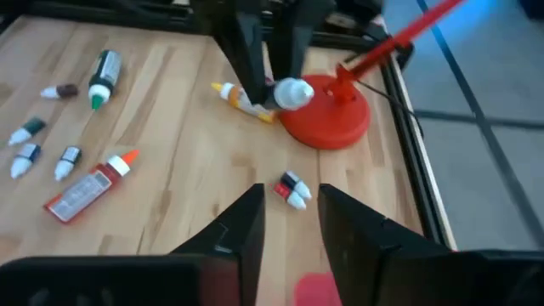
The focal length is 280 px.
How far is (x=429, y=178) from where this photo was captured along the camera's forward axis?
403mm

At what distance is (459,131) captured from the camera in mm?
1689

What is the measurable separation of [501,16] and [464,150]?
76.69 inches

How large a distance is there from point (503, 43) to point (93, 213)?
3.135 meters

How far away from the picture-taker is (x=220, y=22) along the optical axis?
184mm

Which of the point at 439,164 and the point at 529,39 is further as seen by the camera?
the point at 529,39

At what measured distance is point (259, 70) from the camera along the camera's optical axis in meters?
0.178

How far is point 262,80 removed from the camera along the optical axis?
0.586 feet

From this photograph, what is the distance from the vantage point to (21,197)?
0.345 meters

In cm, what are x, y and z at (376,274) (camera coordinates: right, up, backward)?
(2.5, -2.9, -6.5)

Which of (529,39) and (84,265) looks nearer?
(84,265)

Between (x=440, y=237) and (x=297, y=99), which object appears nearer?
(x=297, y=99)

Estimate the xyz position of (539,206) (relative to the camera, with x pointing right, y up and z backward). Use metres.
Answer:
(1.406, -0.285, -1.432)

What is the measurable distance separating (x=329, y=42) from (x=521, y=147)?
1789 mm

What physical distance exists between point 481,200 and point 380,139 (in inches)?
53.76

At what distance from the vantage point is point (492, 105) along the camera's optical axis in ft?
6.101

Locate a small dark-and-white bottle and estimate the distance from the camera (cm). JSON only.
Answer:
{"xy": [293, 182], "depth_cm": 37.3}

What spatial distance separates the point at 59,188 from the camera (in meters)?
0.356
